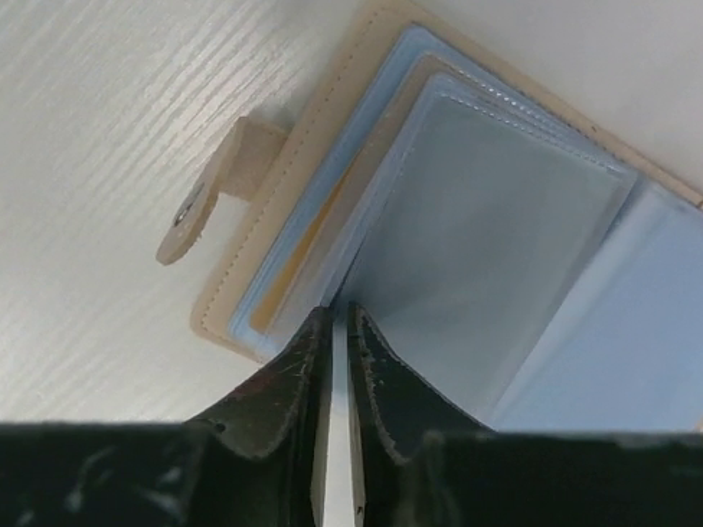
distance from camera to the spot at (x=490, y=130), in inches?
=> 5.5 inches
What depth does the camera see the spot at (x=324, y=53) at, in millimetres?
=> 134 millimetres
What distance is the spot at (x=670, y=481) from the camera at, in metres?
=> 0.033 metres
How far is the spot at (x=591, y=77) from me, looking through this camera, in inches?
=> 5.5 inches
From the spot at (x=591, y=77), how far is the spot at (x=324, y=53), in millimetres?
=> 67 millimetres
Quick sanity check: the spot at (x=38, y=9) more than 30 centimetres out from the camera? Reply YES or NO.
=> NO
